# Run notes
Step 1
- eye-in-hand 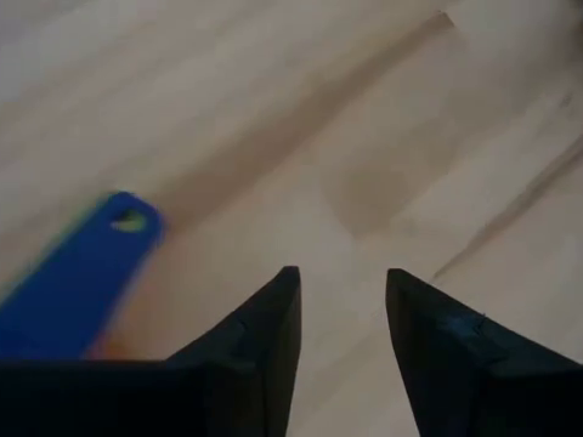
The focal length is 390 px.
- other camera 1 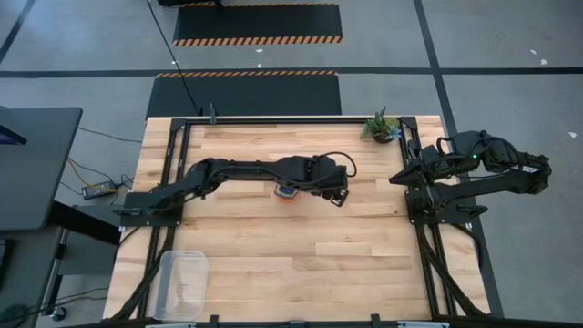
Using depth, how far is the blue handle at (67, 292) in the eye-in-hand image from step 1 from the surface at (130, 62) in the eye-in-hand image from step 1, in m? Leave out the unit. 0.15
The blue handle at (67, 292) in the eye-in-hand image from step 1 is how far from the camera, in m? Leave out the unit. 0.15
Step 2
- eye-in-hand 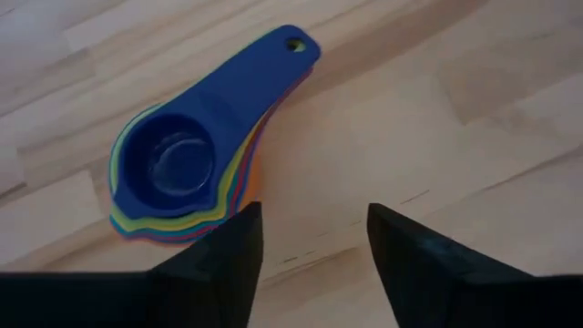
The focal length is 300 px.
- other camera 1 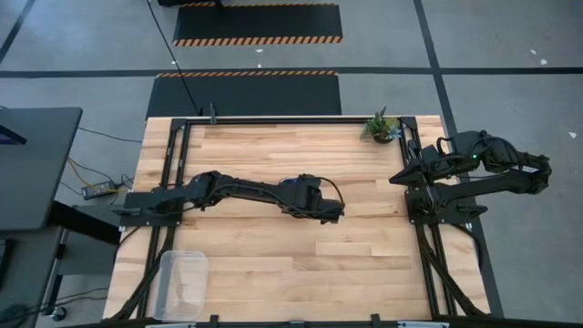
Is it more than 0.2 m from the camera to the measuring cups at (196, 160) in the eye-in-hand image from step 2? no
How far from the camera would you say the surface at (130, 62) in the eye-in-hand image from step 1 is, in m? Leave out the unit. 0.24
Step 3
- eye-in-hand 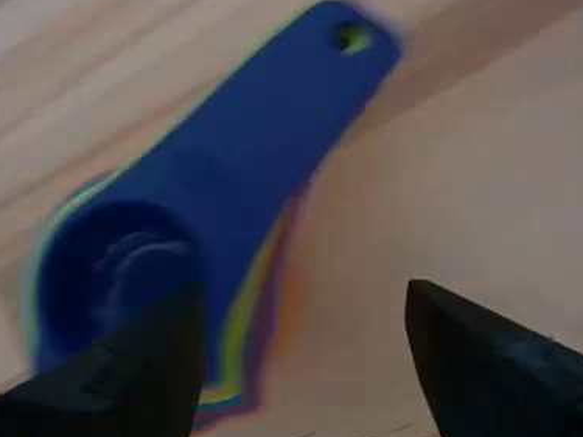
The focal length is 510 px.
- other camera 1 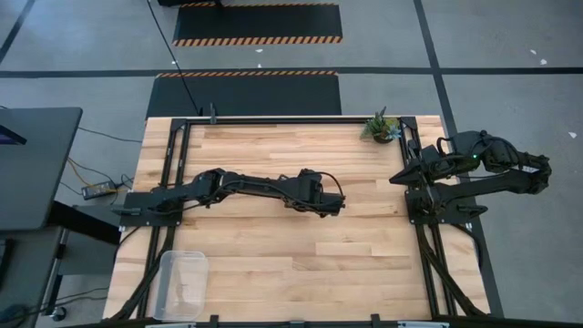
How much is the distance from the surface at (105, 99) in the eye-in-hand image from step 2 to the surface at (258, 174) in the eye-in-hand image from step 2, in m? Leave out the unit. 0.14
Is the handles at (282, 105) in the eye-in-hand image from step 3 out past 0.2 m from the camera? no
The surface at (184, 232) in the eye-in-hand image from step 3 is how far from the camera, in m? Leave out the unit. 0.13
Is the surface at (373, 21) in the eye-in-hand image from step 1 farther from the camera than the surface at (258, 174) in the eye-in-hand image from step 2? yes
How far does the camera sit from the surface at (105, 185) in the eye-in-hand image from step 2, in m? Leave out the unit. 0.23
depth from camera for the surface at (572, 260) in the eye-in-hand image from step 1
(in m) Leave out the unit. 0.27
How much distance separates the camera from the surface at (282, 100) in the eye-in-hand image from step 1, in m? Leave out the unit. 0.25
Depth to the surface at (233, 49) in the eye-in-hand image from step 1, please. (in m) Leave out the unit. 0.25
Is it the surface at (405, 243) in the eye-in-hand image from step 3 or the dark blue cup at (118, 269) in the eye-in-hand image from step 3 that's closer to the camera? dark blue cup at (118, 269) in the eye-in-hand image from step 3
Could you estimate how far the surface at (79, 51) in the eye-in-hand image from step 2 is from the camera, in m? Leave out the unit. 0.24
